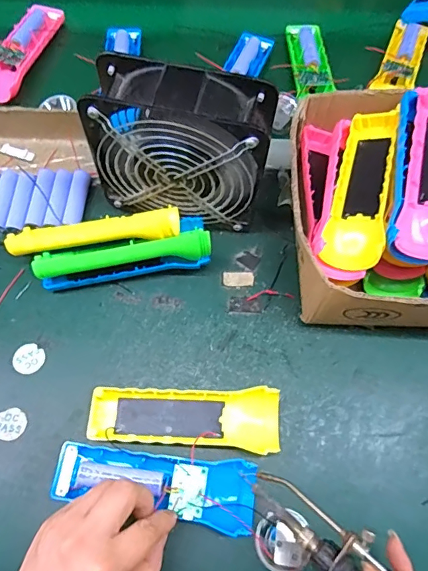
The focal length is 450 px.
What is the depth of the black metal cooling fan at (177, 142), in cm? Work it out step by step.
Edges: (78, 112), (269, 146)
Real size: about 17.5 cm
Size in the image = sqrt((269 - 78)^2 + (146 - 112)^2) = 194 px
Depth = focal length * real size / size in the image = 450 * 17.5 / 194 = 40.6 cm
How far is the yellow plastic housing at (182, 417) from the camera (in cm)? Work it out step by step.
Edges: (87, 420), (279, 420)
Real size: about 16.1 cm
Size in the image = 279 - 87 = 192 px
Depth = focal length * real size / size in the image = 450 * 16.1 / 192 = 37.7 cm
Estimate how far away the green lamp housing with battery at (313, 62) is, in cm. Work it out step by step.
Edges: (299, 25), (315, 93)
Real size: about 8.5 cm
Size in the image = sqrt((315 - 299)^2 + (93 - 25)^2) = 70 px
Depth = focal length * real size / size in the image = 450 * 8.5 / 70 = 54.6 cm
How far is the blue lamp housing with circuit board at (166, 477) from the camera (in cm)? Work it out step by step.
Edges: (52, 479), (254, 500)
Real size: about 15.8 cm
Size in the image = sqrt((254 - 52)^2 + (500 - 479)^2) = 203 px
Depth = focal length * real size / size in the image = 450 * 15.8 / 203 = 35.0 cm
